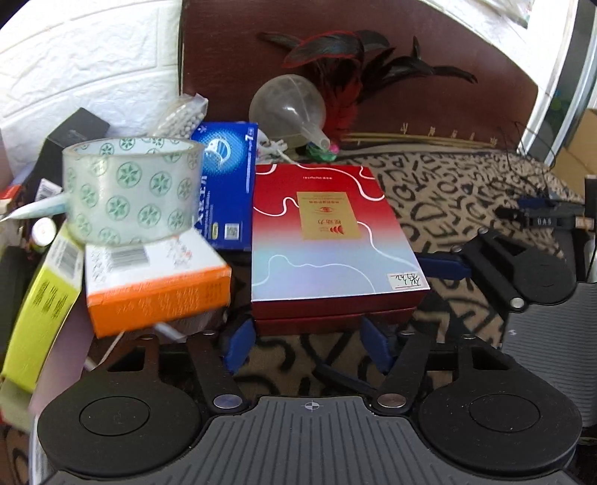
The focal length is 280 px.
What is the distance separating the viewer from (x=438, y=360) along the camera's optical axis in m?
0.085

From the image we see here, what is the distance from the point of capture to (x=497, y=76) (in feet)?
1.298

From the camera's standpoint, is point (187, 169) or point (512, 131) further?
point (512, 131)

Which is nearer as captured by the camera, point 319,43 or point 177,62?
point 319,43

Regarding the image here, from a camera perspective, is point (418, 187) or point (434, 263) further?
point (418, 187)

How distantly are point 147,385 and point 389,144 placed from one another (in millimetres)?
427

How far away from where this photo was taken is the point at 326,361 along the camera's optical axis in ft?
0.537

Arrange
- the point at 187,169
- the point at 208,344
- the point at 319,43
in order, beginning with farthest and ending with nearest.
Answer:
the point at 319,43
the point at 187,169
the point at 208,344

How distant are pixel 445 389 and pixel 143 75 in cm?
32.8

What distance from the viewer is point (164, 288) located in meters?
0.104

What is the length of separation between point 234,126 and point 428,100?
13.58 inches

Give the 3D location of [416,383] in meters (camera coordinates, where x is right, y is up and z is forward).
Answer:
(0.029, -0.035, 0.066)

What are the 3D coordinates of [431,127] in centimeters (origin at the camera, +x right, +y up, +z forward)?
(21.6, 22.4, 42.8)

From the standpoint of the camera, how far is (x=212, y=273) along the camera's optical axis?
0.393 feet

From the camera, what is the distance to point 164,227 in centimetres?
13.0

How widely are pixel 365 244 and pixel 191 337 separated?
0.108 metres

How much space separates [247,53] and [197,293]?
251 mm

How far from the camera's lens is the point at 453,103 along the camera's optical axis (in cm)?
40.9

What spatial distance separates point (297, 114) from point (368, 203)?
145 millimetres

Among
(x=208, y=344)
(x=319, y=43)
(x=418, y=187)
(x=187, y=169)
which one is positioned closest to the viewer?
(x=208, y=344)

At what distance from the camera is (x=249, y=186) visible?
19.9 centimetres

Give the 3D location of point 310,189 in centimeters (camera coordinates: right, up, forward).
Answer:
(0.1, 4.5, 19.5)

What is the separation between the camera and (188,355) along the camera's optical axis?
83mm
